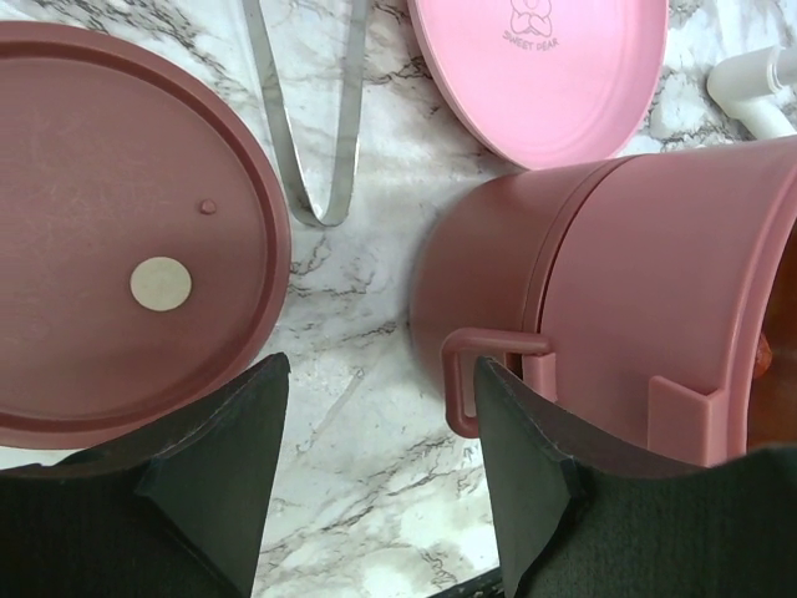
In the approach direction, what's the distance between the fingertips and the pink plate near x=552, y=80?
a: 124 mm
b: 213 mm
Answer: b
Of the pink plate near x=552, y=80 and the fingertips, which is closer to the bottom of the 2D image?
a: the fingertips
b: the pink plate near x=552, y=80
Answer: a
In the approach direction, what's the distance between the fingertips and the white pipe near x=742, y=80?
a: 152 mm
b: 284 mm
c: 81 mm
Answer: b
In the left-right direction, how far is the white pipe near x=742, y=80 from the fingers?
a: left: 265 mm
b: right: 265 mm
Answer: b
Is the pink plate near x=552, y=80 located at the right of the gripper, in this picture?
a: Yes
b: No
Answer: a
